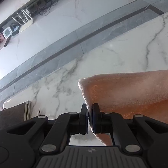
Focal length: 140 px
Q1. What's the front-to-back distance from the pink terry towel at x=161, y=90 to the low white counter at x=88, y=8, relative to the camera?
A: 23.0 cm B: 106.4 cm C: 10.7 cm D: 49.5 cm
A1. B

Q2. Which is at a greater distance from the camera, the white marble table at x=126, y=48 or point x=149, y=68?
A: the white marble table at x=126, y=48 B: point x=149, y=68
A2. A

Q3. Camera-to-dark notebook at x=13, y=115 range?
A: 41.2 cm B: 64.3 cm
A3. A

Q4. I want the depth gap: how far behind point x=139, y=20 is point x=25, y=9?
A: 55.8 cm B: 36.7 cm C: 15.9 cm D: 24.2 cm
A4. D

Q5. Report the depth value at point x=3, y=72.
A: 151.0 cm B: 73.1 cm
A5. A

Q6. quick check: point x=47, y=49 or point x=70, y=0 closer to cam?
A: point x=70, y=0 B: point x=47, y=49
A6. A

